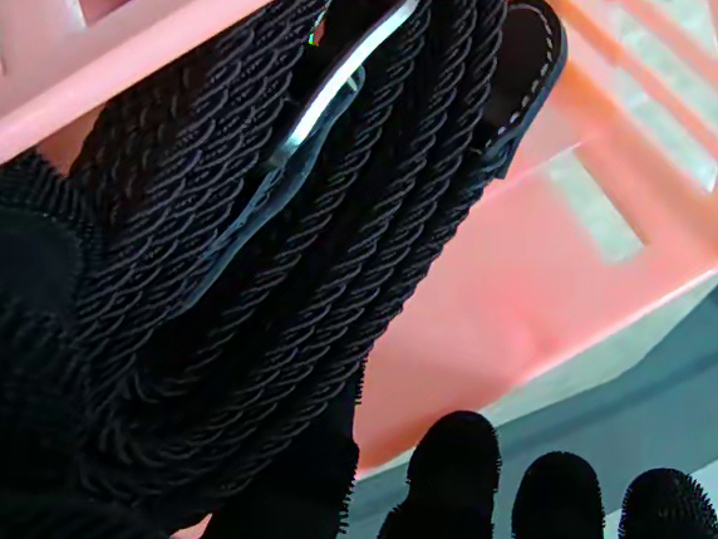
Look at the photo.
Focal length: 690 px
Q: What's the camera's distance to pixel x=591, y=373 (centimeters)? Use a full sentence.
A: The z-distance from the camera to pixel x=591, y=373 is 53.9 cm.
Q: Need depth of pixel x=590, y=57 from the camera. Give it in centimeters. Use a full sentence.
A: Relative to the camera, pixel x=590, y=57 sits at a depth of 17.9 cm.
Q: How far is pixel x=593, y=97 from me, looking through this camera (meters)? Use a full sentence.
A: Pixel x=593, y=97 lies at roughly 0.185 m from the camera.
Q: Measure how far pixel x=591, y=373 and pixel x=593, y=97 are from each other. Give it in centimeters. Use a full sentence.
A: Measured point to point, pixel x=591, y=373 and pixel x=593, y=97 are 39.6 cm apart.
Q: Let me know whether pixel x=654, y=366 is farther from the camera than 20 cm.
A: Yes.
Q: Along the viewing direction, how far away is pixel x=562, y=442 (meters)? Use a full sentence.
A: Pixel x=562, y=442 is at a depth of 0.528 m.
